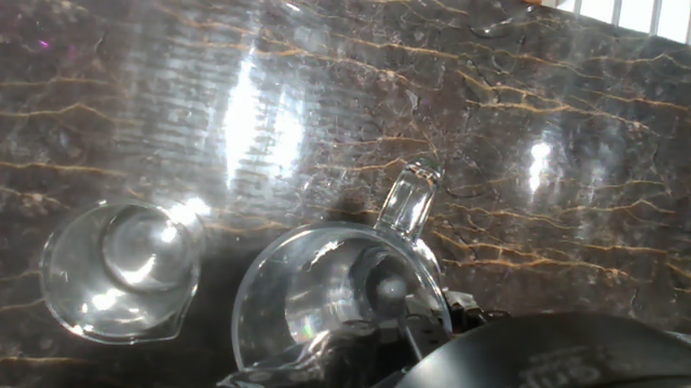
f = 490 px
please estimate depth for the spot at [384, 122]
Measure in millimeters. Format: JSON Answer: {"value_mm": 429}
what is distance of the spot at [147, 351] to the camera
Measure in millimeters. Format: JSON Answer: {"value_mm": 389}
How far back from the lens is the spot at [475, 282]? Measure in millimeters. Format: JSON Answer: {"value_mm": 454}
the camera and the spot at [82, 41] more than 800 millimeters apart? Format: JSON Answer: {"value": false}
So how far away from us is the spot at [151, 335] in this picture? Measure in millimeters. Format: JSON Answer: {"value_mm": 289}
How far is the spot at [151, 263] from me, looking through this camera? Measure in millimeters. Format: JSON Answer: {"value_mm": 386}
